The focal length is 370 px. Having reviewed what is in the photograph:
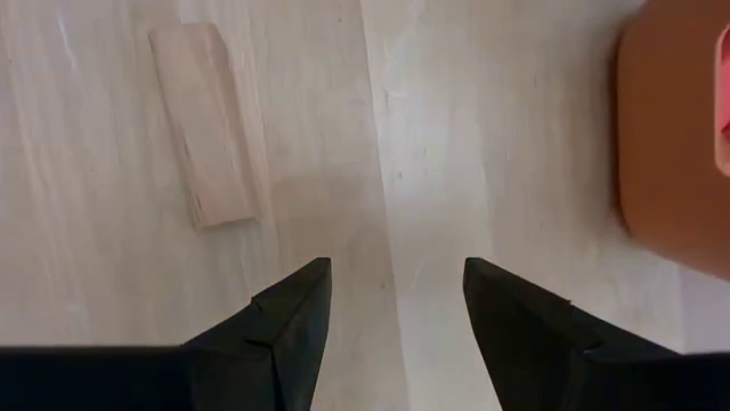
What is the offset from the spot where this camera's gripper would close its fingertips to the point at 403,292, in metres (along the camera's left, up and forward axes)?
(-0.006, -0.020, 0.056)

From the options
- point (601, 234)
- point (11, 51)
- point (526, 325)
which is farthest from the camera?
point (601, 234)

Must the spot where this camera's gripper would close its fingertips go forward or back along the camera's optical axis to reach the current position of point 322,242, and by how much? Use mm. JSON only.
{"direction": "forward", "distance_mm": 51}

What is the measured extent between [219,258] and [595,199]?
17.5cm

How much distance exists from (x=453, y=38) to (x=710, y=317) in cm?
18.9

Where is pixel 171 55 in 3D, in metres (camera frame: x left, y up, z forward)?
(0.080, 0.062, 0.150)

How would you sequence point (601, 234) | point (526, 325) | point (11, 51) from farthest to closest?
point (601, 234) > point (11, 51) > point (526, 325)

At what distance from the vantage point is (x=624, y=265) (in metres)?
0.178

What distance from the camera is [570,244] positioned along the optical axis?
0.573 ft

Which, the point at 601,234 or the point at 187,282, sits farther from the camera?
the point at 601,234

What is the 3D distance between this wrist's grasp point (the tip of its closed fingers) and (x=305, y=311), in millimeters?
43

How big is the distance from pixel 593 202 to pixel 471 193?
0.201 feet

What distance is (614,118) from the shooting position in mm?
174

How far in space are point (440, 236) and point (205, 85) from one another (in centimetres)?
12.0

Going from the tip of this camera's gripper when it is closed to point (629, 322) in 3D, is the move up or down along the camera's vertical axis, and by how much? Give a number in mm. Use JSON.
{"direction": "down", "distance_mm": 38}

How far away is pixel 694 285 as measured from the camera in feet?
0.600

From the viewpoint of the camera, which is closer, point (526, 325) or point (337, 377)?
point (526, 325)

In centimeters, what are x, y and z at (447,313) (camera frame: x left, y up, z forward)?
(-3.7, -4.9, 16.8)

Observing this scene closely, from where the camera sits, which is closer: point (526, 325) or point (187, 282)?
point (526, 325)

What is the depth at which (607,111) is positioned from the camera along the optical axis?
0.570 feet

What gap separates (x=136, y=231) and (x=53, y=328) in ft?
0.167

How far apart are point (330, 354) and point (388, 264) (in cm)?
4.7

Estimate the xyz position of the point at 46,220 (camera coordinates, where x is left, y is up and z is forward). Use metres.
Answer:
(0.129, -0.006, 0.147)

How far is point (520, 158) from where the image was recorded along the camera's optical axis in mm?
170

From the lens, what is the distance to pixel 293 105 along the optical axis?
6.19 inches

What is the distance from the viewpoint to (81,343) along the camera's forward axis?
0.492ft

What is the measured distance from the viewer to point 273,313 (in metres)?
0.069
